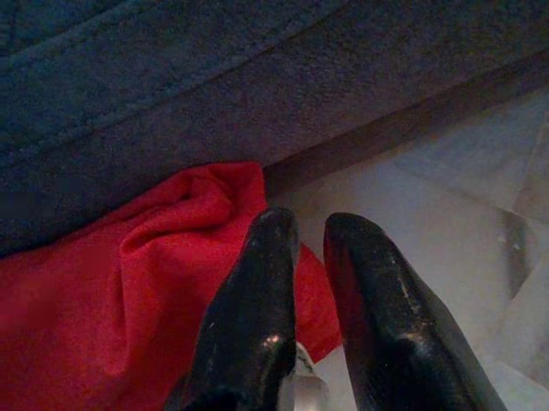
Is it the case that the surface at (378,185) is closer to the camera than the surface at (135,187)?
no
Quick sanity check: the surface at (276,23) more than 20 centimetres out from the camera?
no
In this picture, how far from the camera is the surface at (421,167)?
46.5 centimetres
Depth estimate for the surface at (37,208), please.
19.0 centimetres
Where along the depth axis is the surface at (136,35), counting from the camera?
12.9 centimetres
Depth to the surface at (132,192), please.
20.3 centimetres
